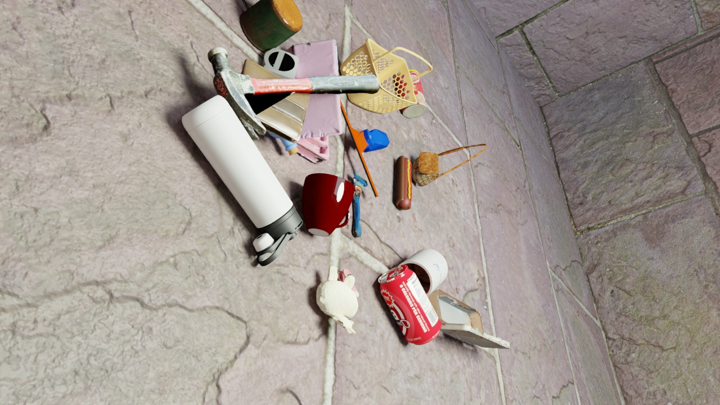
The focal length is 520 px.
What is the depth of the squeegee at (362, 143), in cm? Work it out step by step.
Edges: (341, 102), (378, 196)
Actual size: about 22.2 cm
Apparent size = sqrt((378 - 341)^2 + (196 - 102)^2) = 101 px
Distance from the camera = focal length * actual size / apparent size = 520 * 22.2 / 101 = 114.3 cm
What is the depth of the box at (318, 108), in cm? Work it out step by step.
Edges: (312, 42), (324, 160)
Actual size: about 22.2 cm
Apparent size = sqrt((324 - 312)^2 + (160 - 42)^2) = 119 px
Distance from the camera = focal length * actual size / apparent size = 520 * 22.2 / 119 = 97.0 cm
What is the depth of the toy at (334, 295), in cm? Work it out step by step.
Edges: (347, 272), (347, 331)
Actual size: about 9.5 cm
Apparent size = 331 - 272 = 59 px
Distance from the camera = focal length * actual size / apparent size = 520 * 9.5 / 59 = 83.7 cm
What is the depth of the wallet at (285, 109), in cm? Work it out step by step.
Edges: (241, 73), (307, 109)
Actual size: about 11.9 cm
Apparent size = sqrt((307 - 241)^2 + (109 - 73)^2) = 75 px
Distance from the camera = focal length * actual size / apparent size = 520 * 11.9 / 75 = 82.5 cm
